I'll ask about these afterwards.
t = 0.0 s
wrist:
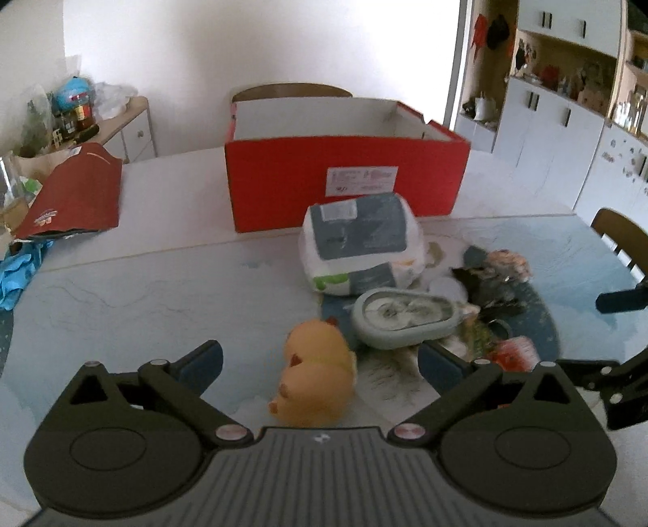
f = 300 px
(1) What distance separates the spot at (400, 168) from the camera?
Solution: 31.7cm
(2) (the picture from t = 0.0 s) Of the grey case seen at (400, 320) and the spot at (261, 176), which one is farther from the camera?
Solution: The spot at (261, 176)
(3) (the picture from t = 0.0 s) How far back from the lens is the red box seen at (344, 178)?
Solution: 31.3cm
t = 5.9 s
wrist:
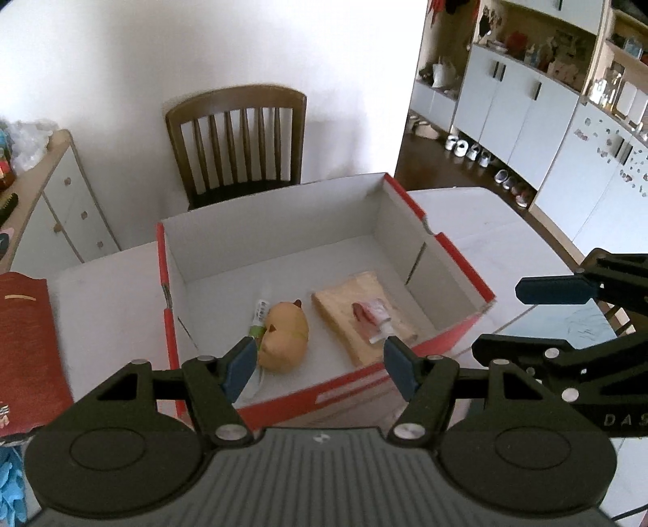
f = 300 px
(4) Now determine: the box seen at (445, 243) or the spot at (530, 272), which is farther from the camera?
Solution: The spot at (530, 272)
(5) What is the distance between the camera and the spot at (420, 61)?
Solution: 231.7cm
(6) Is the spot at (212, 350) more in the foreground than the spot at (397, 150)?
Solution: Yes
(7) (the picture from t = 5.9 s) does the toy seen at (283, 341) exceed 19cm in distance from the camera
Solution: Yes
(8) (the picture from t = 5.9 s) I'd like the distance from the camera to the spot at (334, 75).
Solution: 92.0cm
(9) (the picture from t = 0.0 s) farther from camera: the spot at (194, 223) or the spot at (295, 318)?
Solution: The spot at (194, 223)
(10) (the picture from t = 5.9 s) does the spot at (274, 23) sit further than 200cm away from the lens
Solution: No
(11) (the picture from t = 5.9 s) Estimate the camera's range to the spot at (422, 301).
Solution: 36.0cm
